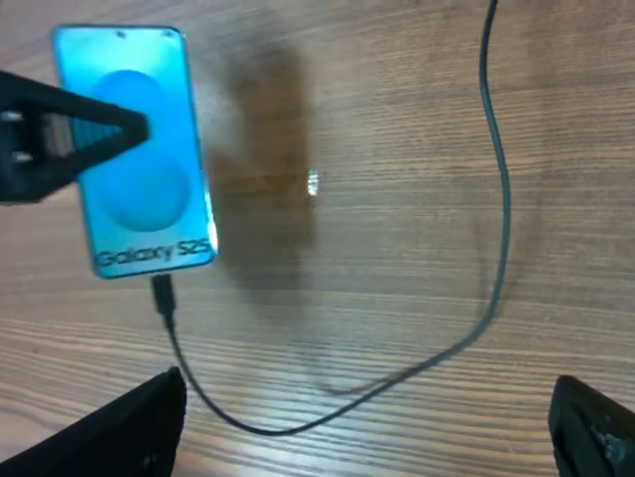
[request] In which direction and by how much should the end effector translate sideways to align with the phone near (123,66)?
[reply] 5.4 inches to the left
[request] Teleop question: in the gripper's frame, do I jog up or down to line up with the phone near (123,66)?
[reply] up
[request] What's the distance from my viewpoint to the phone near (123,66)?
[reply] 9.4 inches
